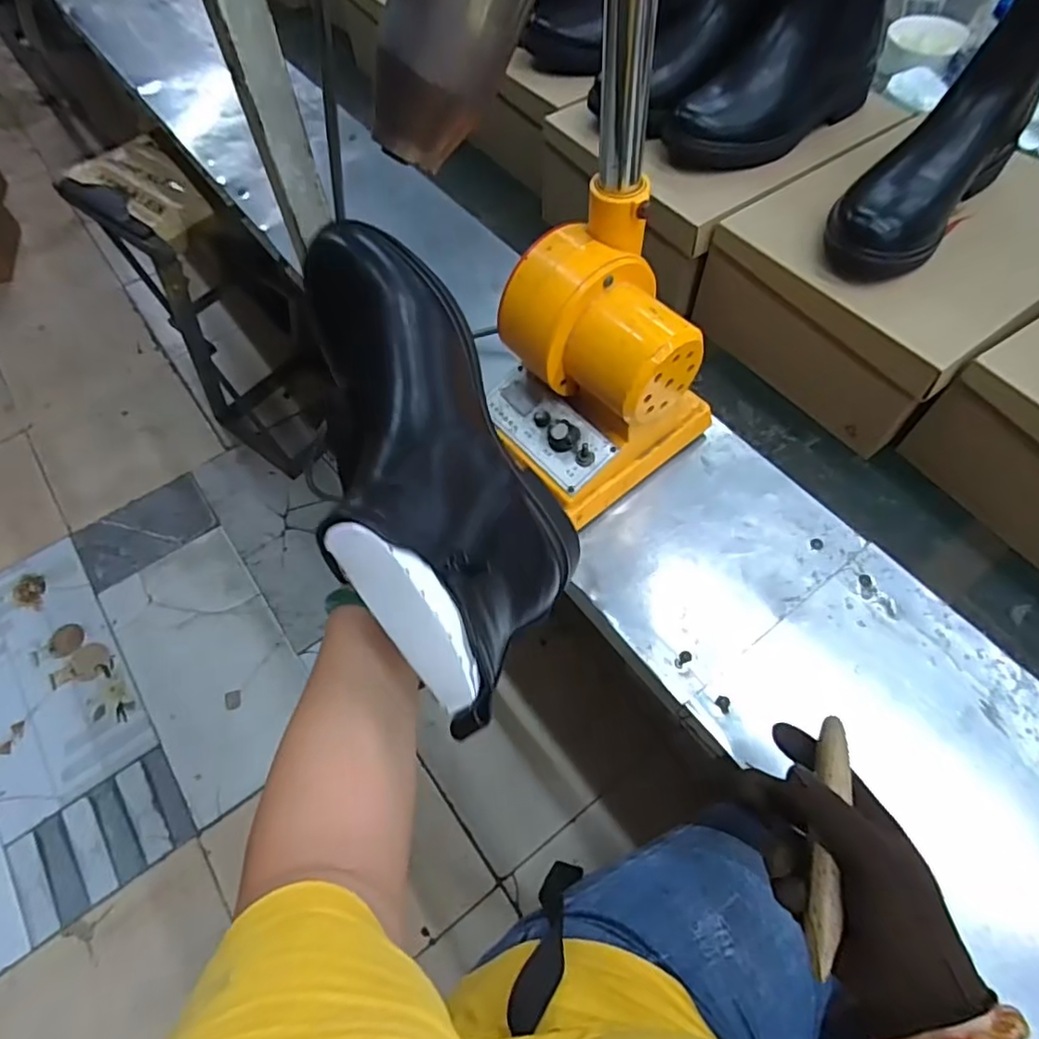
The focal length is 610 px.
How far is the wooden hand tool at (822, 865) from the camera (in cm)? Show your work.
Edges: (837, 716), (820, 982)
Actual size across the line of sight ≈ 14.8 cm
Apparent size = sqrt((837 - 820)^2 + (982 - 716)^2) = 267 px
Depth = focal length * actual size / apparent size = 610 * 14.8 / 267 = 33.8 cm
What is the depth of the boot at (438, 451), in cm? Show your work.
Edges: (341, 220), (466, 738)
Actual size across the line of sight ≈ 34.1 cm
Apparent size = sqrt((466 - 341)^2 + (738 - 220)^2) = 533 px
Depth = focal length * actual size / apparent size = 610 * 34.1 / 533 = 39.0 cm
